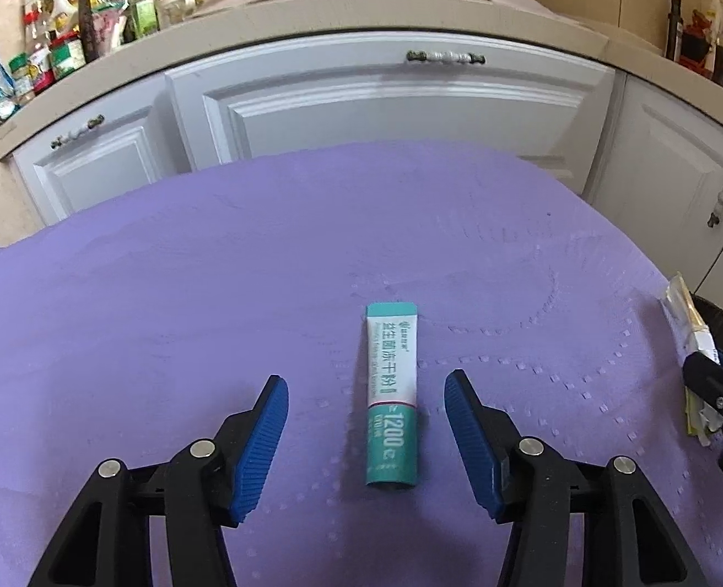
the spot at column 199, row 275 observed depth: 0.19 m
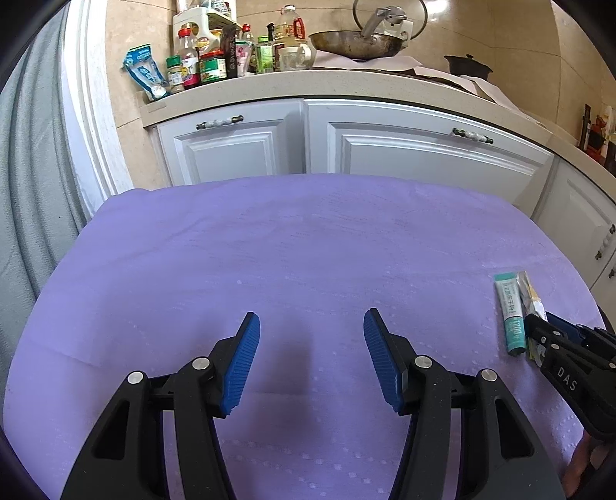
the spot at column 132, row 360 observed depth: 0.13 m
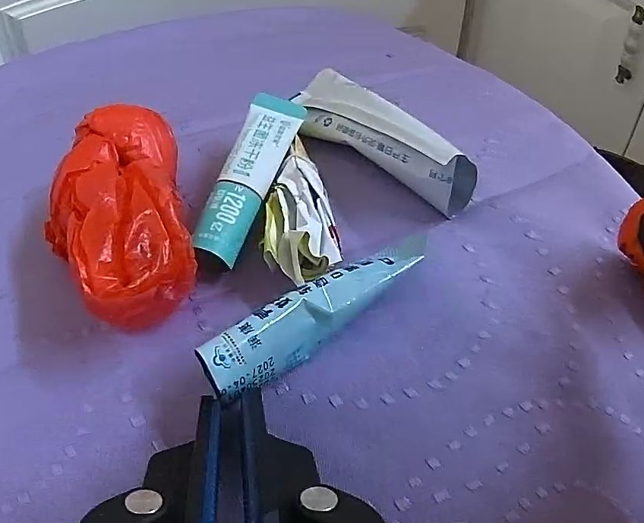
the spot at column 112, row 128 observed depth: 0.15 m
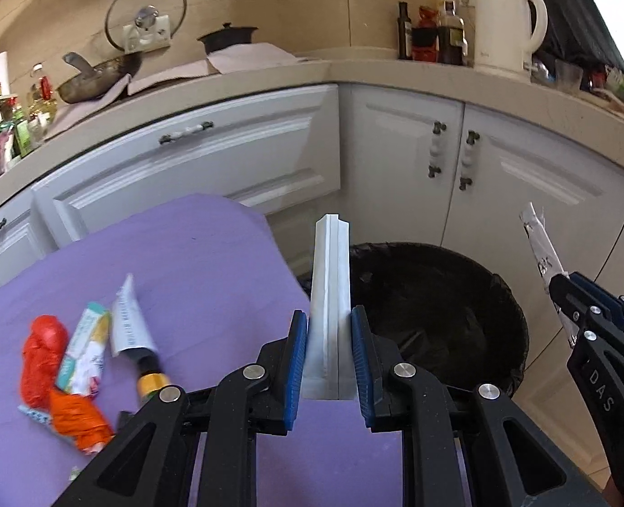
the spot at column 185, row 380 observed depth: 0.17 m
